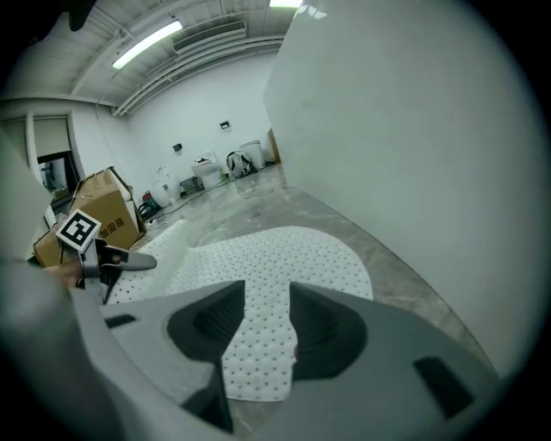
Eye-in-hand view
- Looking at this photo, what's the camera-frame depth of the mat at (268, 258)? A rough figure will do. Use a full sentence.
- Seen from the camera, the mat at (268, 258) lies at a depth of 29 cm.
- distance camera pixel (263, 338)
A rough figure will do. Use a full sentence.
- In this image, the depth of pixel (263, 338) is roughly 15 cm.
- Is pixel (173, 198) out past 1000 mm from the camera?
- Yes.
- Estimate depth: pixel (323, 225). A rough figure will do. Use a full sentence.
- In this image, the depth of pixel (323, 225) is roughly 35 cm.
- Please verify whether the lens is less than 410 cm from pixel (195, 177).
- Yes.
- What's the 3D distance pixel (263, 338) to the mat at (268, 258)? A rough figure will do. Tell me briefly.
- Straight-line distance, pixel (263, 338) to the mat at (268, 258): 16 cm.
